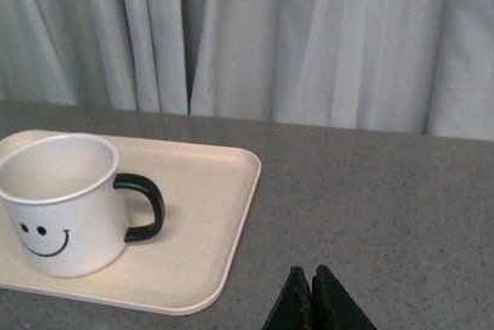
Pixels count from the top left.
[request] To pick up the mug, how wide is it across?
a. 32.9 cm
b. 9.5 cm
c. 5.1 cm
d. 17.7 cm
[reply] b
[request] depth of the mug
a. 23.0 cm
b. 6.6 cm
c. 12.4 cm
d. 42.8 cm
[reply] d
